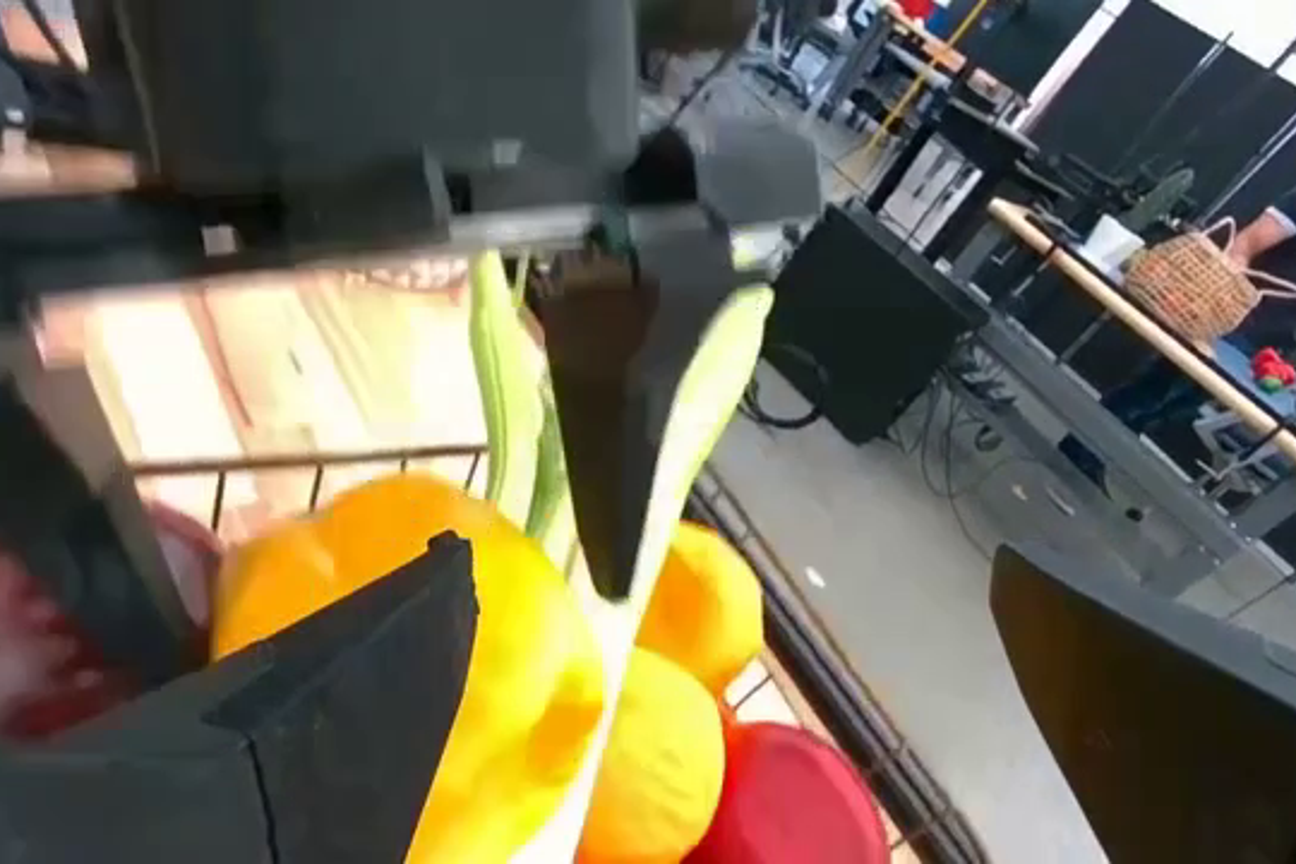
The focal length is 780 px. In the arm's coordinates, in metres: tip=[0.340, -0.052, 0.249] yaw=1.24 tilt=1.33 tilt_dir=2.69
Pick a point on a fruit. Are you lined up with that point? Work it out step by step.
Fruit: pixel (531, 704)
Going straight down, the gripper lands at: (544, 825)
Gap right in the image ≈ -0.011 m
Gap up in the image ≈ 0.012 m
Image right, in the arm's axes = (cos(yaw), sin(yaw)) = (cos(1.24), sin(1.24)) = (0.325, 0.946)
Image up, in the arm's axes = (-sin(yaw), cos(yaw)) = (-0.946, 0.325)
Move = gap right × image right + gap up × image up = -0.011 × (0.325, 0.946) + 0.012 × (-0.946, 0.325) = (-0.015, -0.007) m
Goal = tip + move = (0.340, -0.052) + (-0.015, -0.007) = (0.325, -0.059) m
Distance to move = √((-0.015)² + (-0.007)²) = 0.017 m
Lined up (within 0.02 m)? 0.017 < 0.02, so yes
